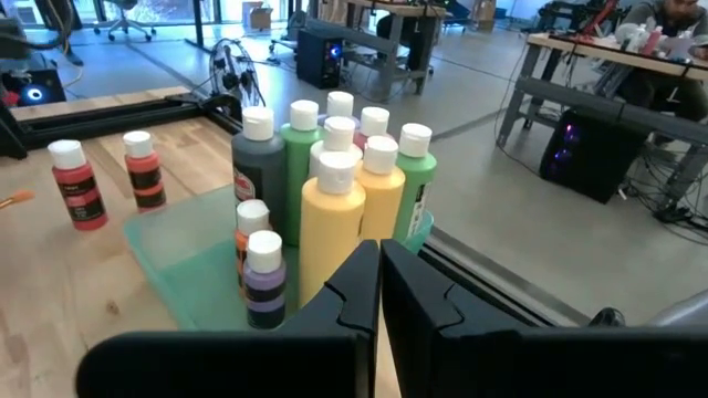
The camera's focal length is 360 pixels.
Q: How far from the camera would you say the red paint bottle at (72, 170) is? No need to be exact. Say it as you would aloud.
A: thirty-six centimetres
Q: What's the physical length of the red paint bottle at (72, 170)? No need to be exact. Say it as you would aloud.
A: ten centimetres
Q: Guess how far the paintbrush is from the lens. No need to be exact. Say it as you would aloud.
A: forty-three centimetres
